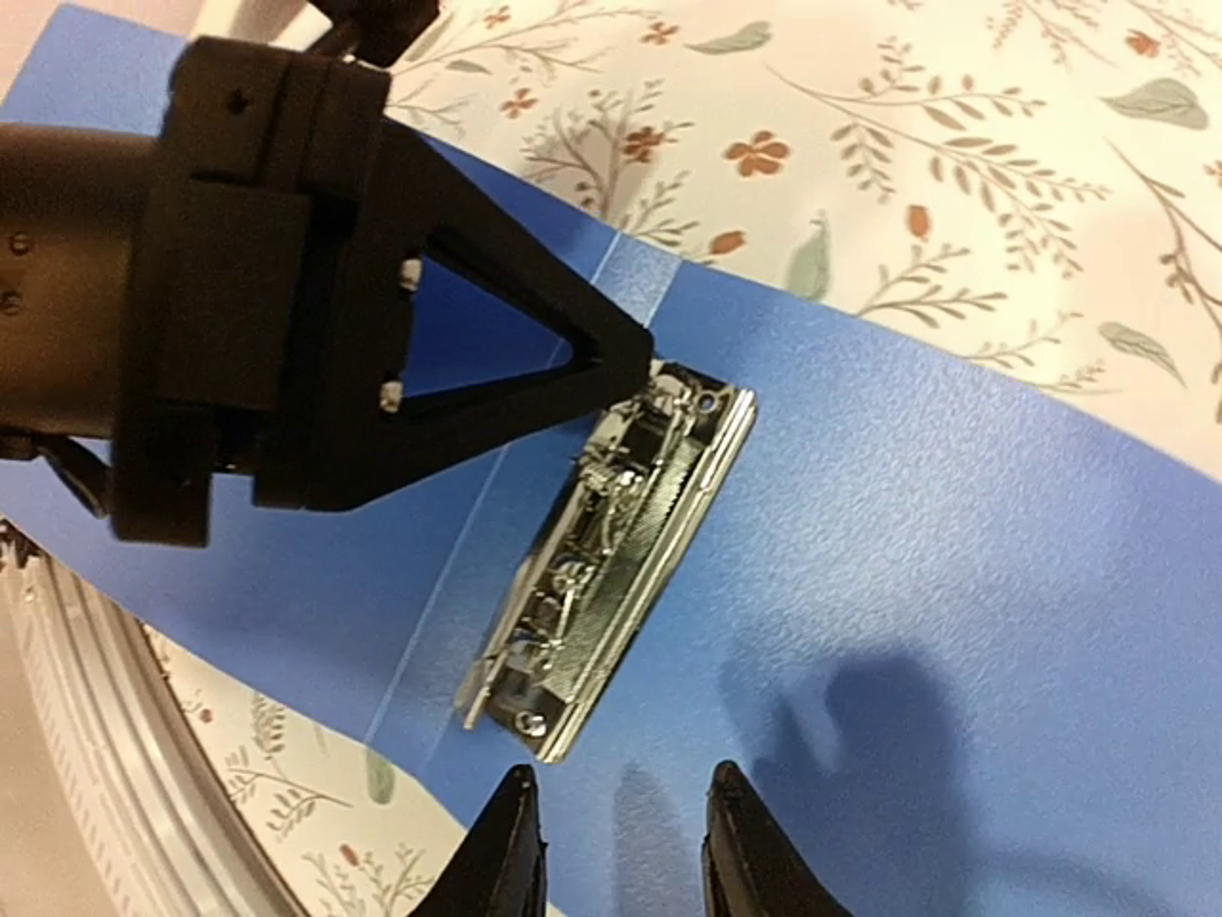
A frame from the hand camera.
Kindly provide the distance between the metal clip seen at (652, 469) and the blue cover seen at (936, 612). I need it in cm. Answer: 7.2cm
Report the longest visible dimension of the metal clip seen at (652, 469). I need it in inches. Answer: 3.9in
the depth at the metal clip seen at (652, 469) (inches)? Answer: 6.0in
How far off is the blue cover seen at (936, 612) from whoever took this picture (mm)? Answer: 121mm
